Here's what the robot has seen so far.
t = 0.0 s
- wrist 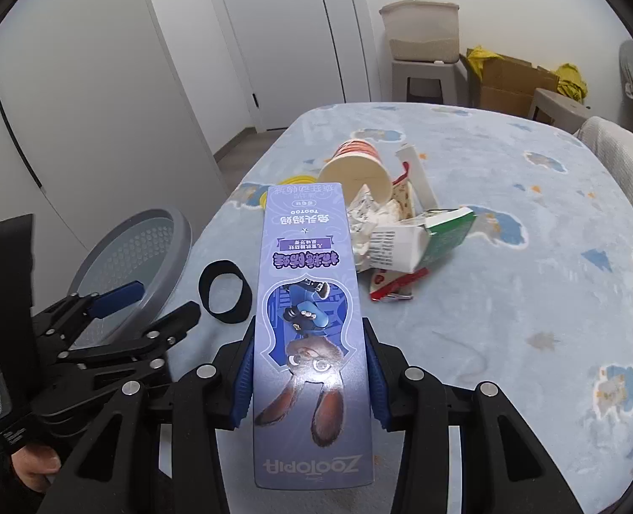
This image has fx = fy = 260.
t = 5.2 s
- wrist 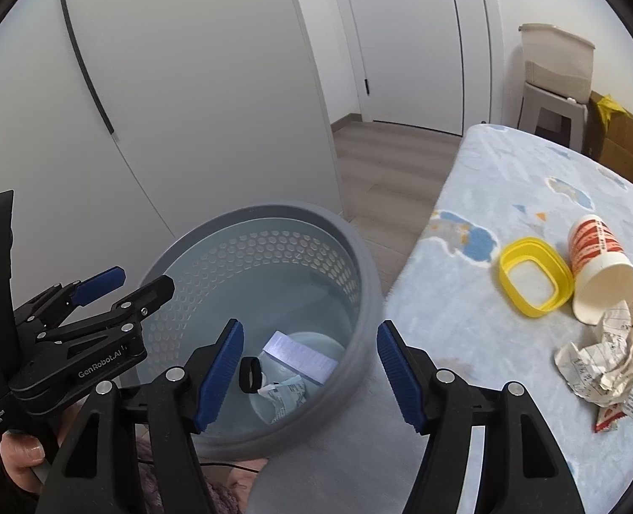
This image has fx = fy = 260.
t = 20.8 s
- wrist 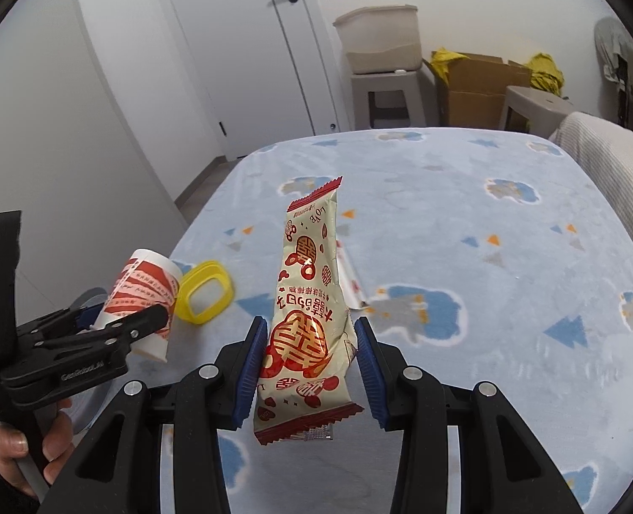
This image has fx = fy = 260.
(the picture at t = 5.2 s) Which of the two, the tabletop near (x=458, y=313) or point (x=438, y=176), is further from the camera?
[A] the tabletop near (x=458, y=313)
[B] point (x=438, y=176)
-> [B]
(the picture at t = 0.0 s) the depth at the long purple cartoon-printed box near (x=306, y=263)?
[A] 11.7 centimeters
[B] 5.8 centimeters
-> [A]
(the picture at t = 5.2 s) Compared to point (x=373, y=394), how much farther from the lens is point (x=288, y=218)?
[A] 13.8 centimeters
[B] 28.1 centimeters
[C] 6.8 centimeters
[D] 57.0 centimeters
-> [A]
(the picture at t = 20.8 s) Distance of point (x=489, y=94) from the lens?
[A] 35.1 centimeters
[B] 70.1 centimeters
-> [B]
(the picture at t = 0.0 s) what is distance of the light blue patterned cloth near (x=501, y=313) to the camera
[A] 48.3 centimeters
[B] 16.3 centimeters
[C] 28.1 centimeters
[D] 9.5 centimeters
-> [B]
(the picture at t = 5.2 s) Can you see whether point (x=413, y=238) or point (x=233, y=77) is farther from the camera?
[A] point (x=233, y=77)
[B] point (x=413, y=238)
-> [B]
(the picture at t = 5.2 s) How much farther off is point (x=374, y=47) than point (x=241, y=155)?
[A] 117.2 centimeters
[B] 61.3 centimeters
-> [B]
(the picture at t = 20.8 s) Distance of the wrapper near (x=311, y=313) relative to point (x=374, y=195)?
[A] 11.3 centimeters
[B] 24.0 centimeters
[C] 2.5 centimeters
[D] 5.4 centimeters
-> [B]
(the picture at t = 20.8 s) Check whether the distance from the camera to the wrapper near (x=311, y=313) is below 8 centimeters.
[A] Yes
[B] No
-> [B]
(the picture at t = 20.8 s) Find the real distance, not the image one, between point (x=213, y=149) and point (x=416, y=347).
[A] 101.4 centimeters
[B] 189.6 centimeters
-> [B]
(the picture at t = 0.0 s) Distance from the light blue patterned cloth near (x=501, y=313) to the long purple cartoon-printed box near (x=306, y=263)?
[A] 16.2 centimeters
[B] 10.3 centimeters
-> [A]
